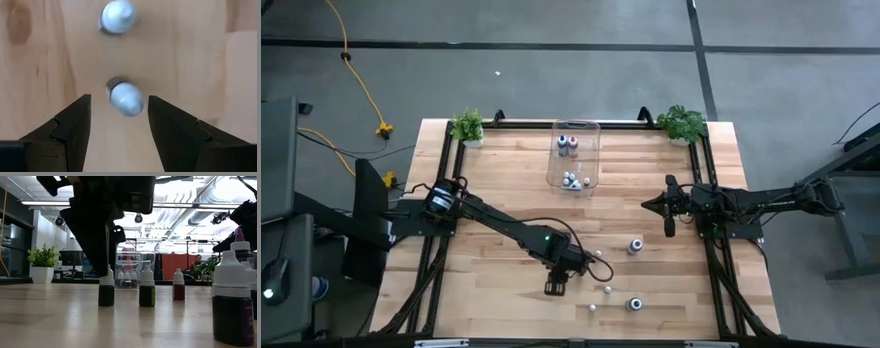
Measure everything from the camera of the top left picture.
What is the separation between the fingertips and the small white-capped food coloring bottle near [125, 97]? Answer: 0.008 metres from the fingertips.
